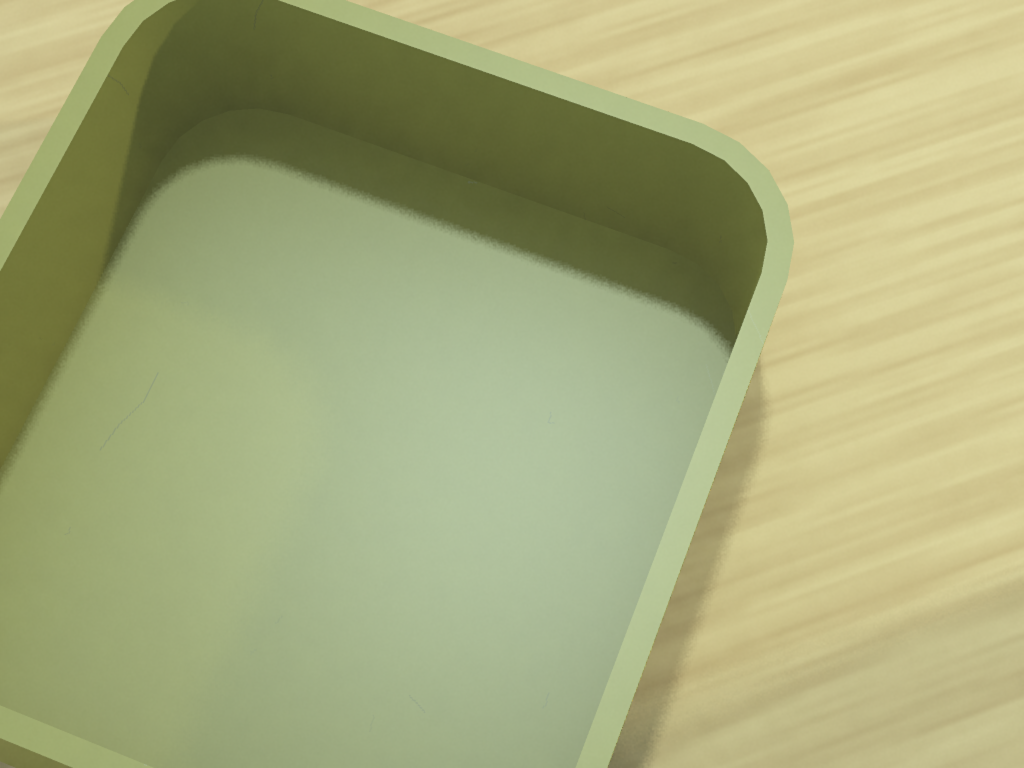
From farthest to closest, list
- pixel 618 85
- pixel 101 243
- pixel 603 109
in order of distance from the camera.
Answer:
1. pixel 618 85
2. pixel 101 243
3. pixel 603 109

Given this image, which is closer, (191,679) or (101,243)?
(191,679)

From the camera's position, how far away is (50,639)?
1.290 feet

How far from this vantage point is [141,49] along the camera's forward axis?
1.305 feet

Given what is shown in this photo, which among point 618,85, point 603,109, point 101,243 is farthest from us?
point 618,85

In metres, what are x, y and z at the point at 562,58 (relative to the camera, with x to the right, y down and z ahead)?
(0.012, -0.080, 0.451)

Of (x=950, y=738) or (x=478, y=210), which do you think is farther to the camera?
(x=478, y=210)

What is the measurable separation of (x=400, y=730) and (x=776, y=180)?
0.158 meters

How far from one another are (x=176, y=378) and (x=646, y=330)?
0.107 meters

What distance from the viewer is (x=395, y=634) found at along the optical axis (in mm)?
395

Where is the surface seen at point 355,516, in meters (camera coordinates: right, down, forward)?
(-0.034, 0.029, 0.404)

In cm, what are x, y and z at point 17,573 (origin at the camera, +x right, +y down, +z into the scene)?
(-10.7, 4.1, 39.8)

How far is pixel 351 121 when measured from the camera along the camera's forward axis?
1.417ft

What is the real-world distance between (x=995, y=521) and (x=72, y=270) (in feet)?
0.693

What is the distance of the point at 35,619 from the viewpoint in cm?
39.5

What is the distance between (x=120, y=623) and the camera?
39.5 cm

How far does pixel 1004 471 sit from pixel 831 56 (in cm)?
11.2

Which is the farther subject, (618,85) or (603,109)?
(618,85)

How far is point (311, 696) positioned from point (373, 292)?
94mm

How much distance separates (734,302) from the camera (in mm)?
419

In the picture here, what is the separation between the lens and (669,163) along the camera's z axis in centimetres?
39.3

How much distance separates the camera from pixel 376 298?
424mm
